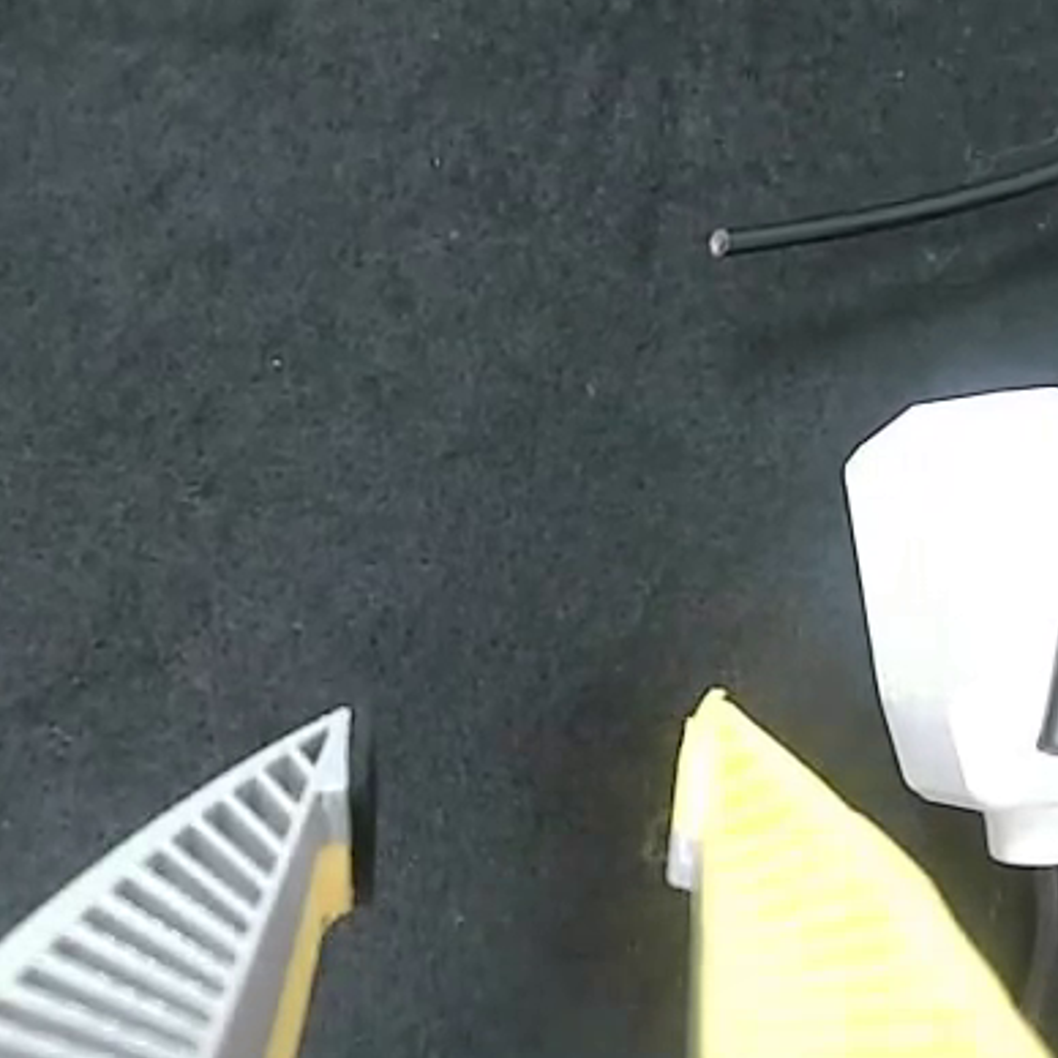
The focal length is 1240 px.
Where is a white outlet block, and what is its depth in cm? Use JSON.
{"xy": [983, 598], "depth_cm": 14.4}
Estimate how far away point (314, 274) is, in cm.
18.0
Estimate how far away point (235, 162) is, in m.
0.183
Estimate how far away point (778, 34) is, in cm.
18.4
